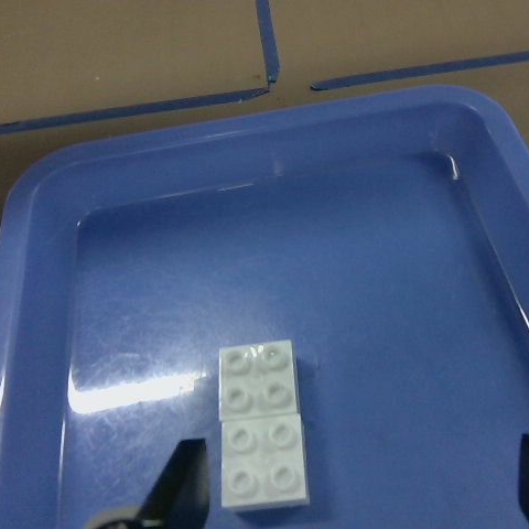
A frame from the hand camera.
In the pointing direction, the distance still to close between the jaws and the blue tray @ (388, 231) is 12.4 cm.
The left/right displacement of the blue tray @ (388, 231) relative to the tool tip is 2.3 cm to the right.
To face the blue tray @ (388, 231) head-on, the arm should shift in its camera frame up.
